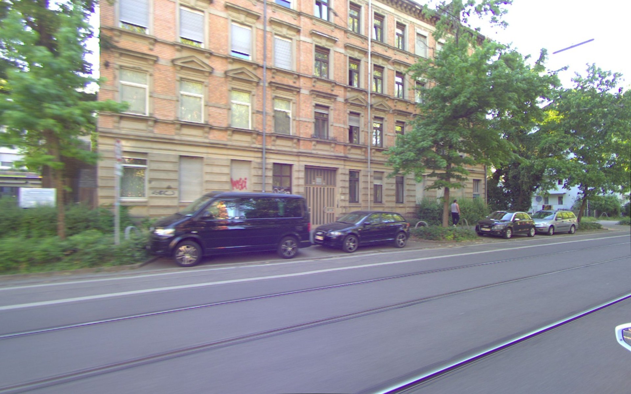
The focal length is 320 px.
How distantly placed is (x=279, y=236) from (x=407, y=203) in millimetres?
14851

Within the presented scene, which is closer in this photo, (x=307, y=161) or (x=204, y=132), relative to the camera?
(x=204, y=132)

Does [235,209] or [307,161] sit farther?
[307,161]

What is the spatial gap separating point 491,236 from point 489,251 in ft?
23.1

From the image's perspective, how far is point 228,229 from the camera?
360 inches

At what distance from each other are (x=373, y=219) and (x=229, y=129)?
327 inches

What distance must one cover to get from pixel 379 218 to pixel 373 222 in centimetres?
37

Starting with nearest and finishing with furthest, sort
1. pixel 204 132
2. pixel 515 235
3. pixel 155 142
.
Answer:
pixel 155 142
pixel 204 132
pixel 515 235

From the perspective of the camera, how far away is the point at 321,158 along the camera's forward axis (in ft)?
61.7

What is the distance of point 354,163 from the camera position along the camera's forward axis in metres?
20.3

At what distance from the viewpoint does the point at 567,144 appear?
2583cm

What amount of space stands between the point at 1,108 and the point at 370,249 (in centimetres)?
1086

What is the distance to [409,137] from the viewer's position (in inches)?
606

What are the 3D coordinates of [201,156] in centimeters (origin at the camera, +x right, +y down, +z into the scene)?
(-558, -199, 1552)

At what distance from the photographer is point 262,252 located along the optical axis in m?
10.6

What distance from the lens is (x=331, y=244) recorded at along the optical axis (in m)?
12.4

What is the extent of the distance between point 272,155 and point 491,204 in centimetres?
2281

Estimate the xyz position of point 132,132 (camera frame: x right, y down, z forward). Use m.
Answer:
(-7.83, -2.72, 13.69)

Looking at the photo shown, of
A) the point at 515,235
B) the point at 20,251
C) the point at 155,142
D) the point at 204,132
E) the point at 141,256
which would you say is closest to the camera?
the point at 20,251

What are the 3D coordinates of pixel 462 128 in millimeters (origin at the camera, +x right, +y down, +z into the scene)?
(6666, -3144, 14886)

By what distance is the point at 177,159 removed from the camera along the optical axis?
49.3 ft

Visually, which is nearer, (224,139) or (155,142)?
(155,142)

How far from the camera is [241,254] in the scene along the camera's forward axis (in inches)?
401
